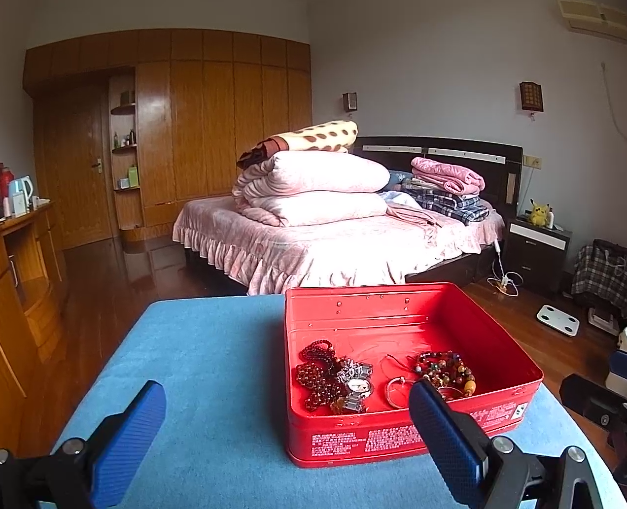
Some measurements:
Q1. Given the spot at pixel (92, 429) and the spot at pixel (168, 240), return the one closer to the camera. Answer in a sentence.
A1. That would be the spot at pixel (92, 429).

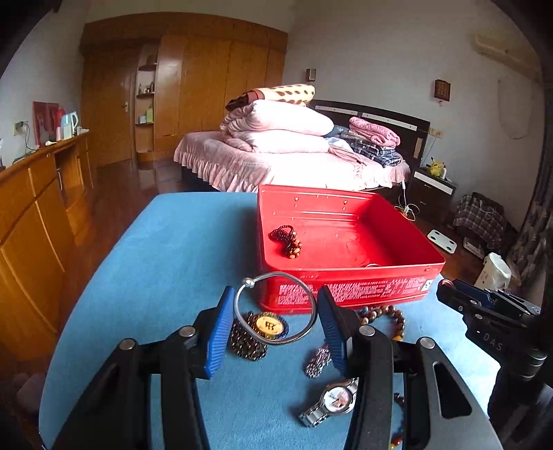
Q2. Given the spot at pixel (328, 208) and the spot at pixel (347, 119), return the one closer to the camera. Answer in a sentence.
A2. That would be the spot at pixel (328, 208).

